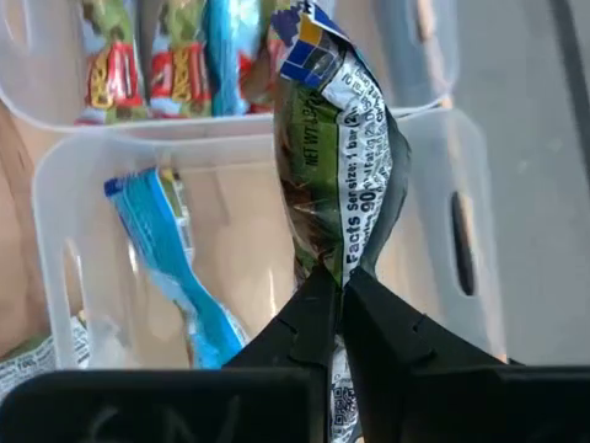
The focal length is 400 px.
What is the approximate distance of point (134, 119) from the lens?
0.213m

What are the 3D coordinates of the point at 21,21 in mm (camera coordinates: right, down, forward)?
(-150, -110, 224)

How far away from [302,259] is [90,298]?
177 mm

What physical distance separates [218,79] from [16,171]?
122mm

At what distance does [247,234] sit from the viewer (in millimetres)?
248

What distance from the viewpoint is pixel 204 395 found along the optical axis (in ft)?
0.118

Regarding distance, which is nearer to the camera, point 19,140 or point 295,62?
point 295,62

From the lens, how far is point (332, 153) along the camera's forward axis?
0.086 meters

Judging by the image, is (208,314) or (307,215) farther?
(208,314)

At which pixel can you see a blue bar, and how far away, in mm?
(169, 266), 213 mm

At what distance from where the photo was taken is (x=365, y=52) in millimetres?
260

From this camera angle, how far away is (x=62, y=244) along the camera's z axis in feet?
0.749

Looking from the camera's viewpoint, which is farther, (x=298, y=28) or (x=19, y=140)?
(x=19, y=140)

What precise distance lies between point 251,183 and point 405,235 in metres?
0.107

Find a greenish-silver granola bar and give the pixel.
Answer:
(339, 135)

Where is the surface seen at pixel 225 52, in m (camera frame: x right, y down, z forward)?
(-0.037, -0.090, 0.214)

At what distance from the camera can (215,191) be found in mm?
244

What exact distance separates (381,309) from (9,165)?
0.756 ft

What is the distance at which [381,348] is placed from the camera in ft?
0.228
